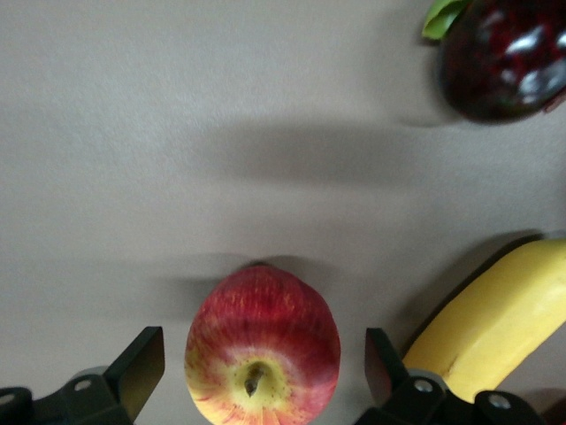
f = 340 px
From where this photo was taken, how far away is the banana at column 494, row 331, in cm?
16.8cm
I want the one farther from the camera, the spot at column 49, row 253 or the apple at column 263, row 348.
the spot at column 49, row 253
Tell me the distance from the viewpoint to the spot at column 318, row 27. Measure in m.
0.168m
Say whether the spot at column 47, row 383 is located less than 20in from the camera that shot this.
yep
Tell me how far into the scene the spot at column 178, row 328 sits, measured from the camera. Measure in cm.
20.4cm
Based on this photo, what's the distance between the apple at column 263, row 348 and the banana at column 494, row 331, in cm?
11.7cm
